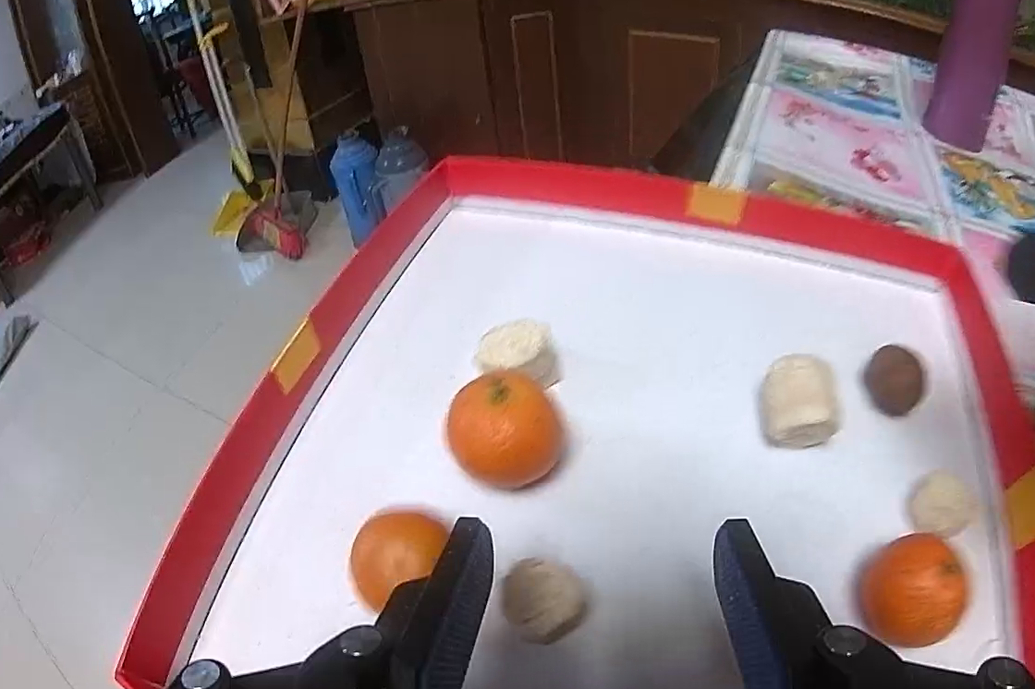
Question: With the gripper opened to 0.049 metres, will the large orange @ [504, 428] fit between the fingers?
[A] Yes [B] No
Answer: [A] Yes

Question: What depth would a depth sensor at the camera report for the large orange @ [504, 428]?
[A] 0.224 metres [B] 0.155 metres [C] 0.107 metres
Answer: [B] 0.155 metres

